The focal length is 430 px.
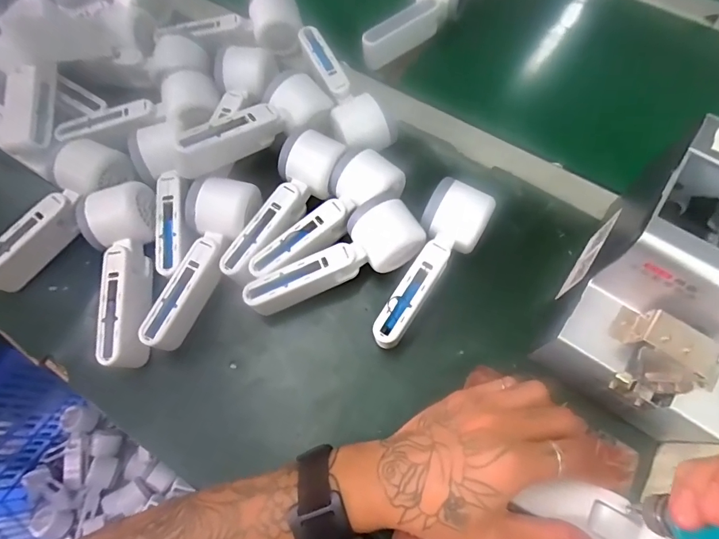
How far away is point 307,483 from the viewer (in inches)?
11.06

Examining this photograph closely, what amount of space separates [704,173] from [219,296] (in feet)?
1.305

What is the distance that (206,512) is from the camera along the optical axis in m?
0.282

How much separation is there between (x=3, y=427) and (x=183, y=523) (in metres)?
0.695

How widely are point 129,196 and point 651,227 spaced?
40.0 cm

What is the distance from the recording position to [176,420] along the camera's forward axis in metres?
0.391

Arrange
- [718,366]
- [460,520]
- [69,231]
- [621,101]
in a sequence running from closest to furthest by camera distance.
[460,520] < [718,366] < [69,231] < [621,101]

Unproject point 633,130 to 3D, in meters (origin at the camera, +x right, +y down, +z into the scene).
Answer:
(0.407, -0.207, 0.618)

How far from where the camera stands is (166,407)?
1.287ft

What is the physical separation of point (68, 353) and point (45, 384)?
0.524m

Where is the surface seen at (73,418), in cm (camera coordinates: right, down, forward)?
(-56.7, 29.7, 86.7)

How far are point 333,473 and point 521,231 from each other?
0.276 meters

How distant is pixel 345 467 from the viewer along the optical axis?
0.288 metres

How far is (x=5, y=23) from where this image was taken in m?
0.403

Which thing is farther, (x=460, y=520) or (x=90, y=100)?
(x=90, y=100)

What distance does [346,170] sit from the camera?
15.51 inches

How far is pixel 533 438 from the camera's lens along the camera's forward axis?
26.5cm

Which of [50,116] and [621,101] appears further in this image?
[621,101]

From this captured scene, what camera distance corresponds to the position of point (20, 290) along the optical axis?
16.01 inches

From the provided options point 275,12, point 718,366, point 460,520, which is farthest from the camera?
point 275,12

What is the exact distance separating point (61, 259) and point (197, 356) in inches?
6.43

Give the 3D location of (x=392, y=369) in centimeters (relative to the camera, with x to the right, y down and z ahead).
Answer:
(3.0, 9.0, 38.0)
